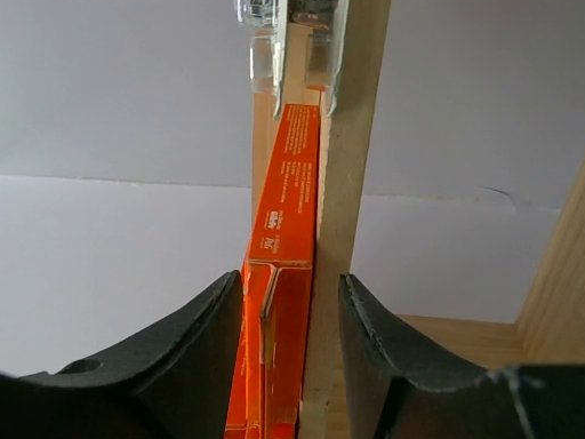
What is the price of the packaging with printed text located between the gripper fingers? The photo does not show this.
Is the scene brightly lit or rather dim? It is rather dim.
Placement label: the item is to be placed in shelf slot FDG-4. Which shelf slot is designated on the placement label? Shelf slot FDG-4.
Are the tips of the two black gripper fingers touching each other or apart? They are apart.
Report the depth value at pixel (344, 111). About 14.6 cm
